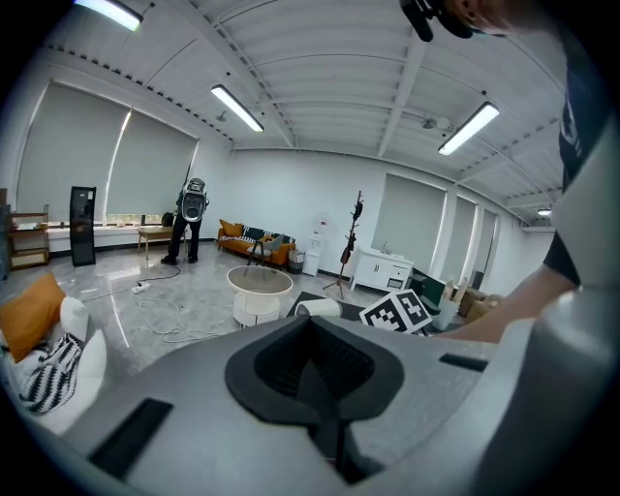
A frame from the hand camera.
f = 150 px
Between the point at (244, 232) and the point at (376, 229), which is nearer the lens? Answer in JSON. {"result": "point at (376, 229)"}
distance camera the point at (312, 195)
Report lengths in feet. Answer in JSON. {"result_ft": 10.4}
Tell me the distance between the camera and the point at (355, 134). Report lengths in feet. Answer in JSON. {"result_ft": 7.7}
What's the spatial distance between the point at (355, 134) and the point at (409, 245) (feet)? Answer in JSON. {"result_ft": 8.5}
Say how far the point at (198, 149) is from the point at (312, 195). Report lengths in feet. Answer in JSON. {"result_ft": 9.9}
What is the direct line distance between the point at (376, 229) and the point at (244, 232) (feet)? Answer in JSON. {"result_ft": 10.3}
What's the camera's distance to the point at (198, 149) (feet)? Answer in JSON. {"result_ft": 8.6}
